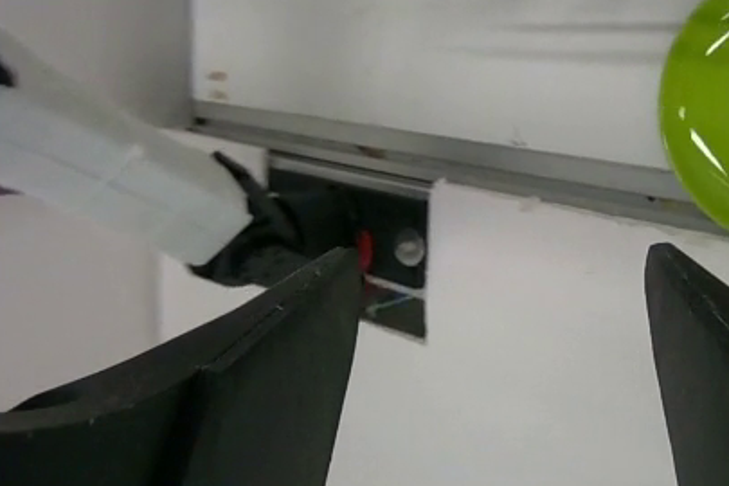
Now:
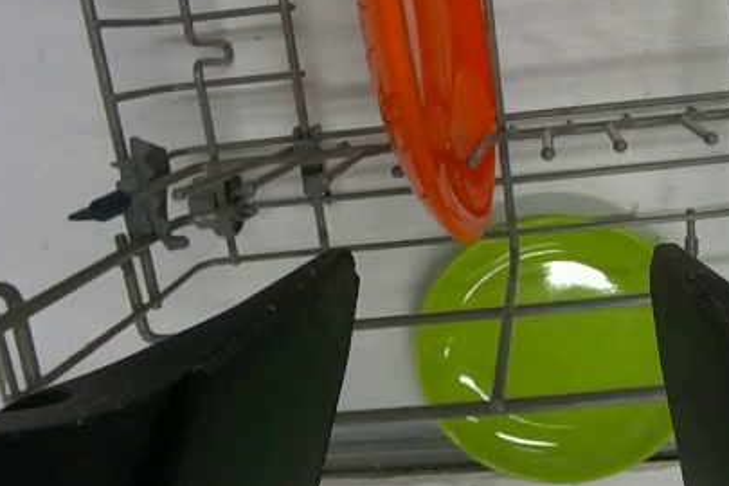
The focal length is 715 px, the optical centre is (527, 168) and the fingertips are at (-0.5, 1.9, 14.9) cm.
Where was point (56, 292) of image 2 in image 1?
out of view
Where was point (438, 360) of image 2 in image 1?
[675, 120]
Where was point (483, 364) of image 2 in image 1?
[712, 129]
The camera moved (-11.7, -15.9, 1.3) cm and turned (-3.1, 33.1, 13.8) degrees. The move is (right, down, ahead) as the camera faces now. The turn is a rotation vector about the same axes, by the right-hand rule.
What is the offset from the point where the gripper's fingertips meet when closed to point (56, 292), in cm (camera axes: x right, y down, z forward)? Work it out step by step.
Match in image 1: out of view, so can't triangulate
Depth ≈ 23.1 cm
Right of the camera ≈ -15.4 cm
Down from the camera ≈ 4.1 cm
From the fingertips = (right, down, depth) - fingertips = (-15.4, 4.1, 23.1) - (-0.5, 1.9, 14.9) = (-14.9, 2.2, 8.2) cm
Is that point where the fingertips would close? no
